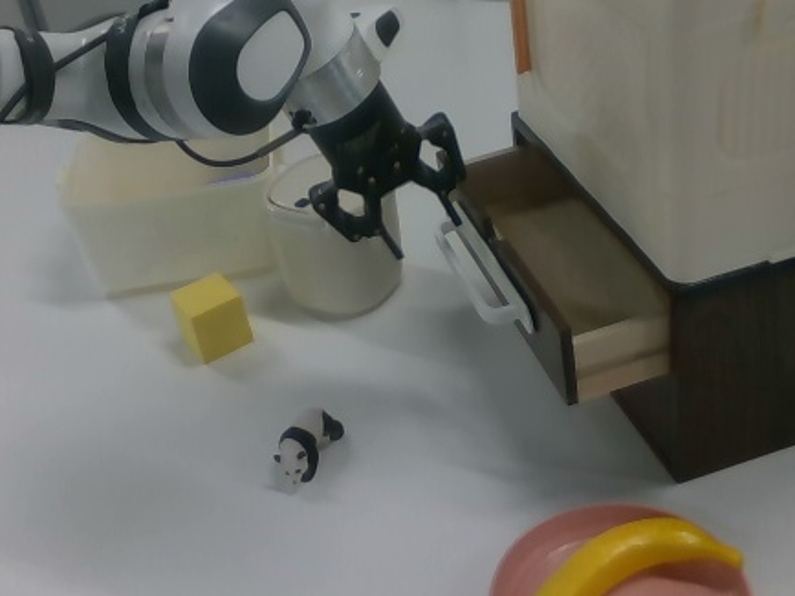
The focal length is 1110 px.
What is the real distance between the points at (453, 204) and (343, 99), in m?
0.178
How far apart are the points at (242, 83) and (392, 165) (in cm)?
21.3
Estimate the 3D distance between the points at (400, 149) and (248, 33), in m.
0.222
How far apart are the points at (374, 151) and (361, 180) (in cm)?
5.0
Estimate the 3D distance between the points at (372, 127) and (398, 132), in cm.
3.0
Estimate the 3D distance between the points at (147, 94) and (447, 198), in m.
0.312
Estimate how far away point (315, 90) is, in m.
0.855
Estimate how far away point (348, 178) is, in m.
0.948
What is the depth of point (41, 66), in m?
0.770
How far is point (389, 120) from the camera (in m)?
0.909
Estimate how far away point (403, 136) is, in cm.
93.9
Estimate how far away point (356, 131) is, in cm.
89.3
